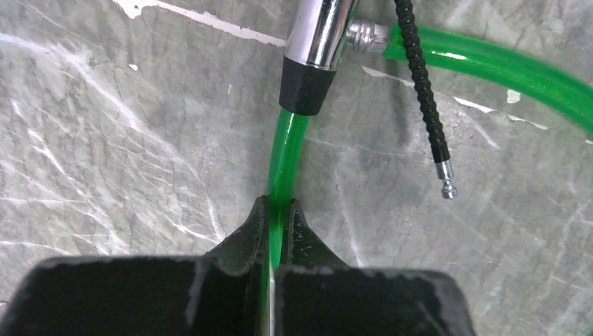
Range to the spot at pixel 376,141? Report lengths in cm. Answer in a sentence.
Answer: The camera is separated from the spot at pixel 376,141 by 13.5 cm.
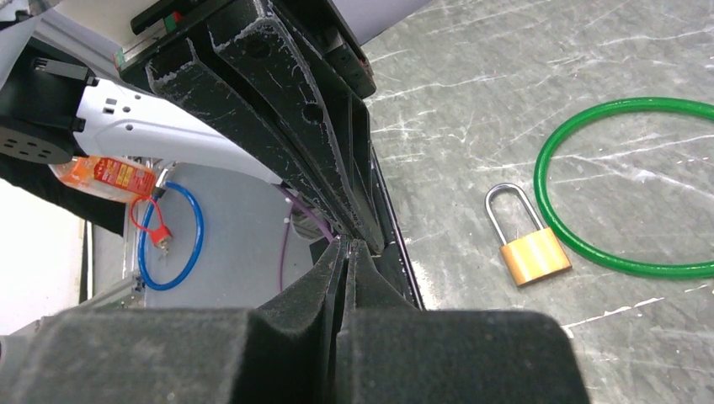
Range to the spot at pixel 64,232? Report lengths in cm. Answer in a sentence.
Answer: The camera is separated from the spot at pixel 64,232 by 232.3 cm.
